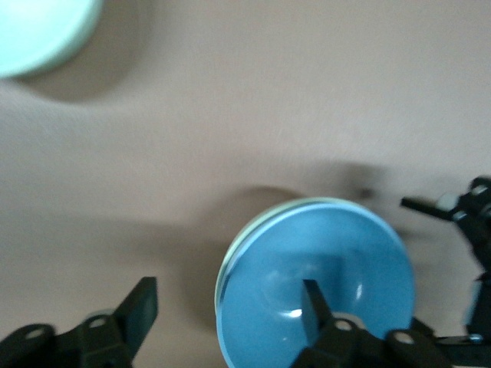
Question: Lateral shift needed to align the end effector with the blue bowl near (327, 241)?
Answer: Right: 2.8 inches

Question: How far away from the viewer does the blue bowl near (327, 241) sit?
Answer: 8.8 inches

